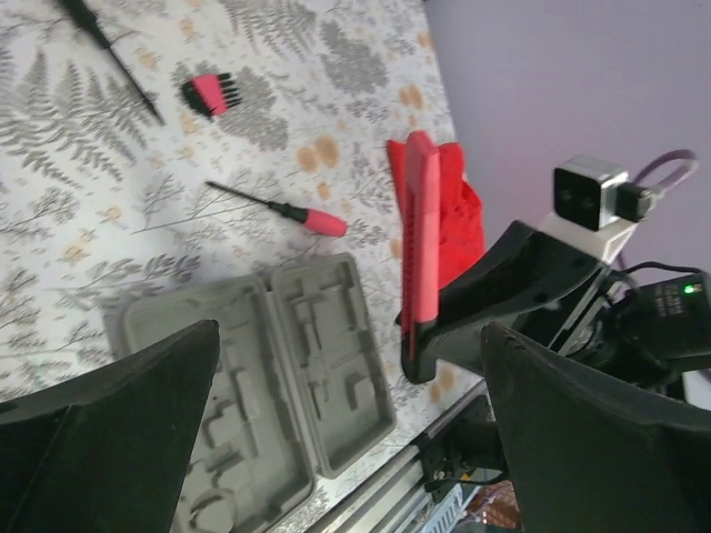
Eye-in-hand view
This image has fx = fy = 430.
Q1. Determine whether the grey case at pixel x=300, y=404 lies to the right or left of the gripper in image coordinates. Format: JSON
A1. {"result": "left"}

Q2. Straight-line distance from the fingertips of the gripper to the pink-handled screwdriver at pixel x=322, y=222: greater than 0.1 m? Format: JSON
A2. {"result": true}

Q3. Hey, if I nudge the gripper 0.03 m forward, are the fingertips going to end up short of the grey case at pixel x=300, y=404? Format: JSON
A3. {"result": true}

